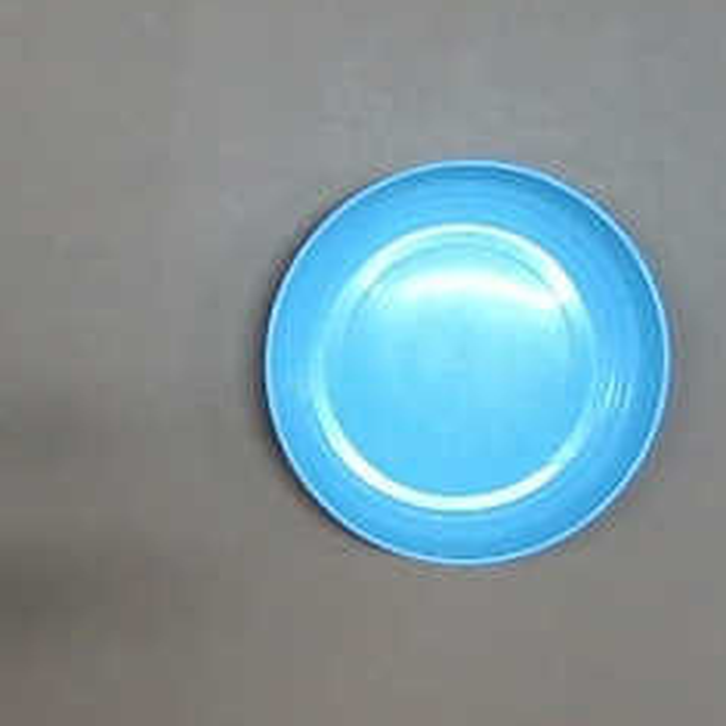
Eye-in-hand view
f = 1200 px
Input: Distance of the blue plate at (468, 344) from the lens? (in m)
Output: Estimated at 0.599 metres.
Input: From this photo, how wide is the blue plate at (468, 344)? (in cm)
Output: Close to 19.6 centimetres.
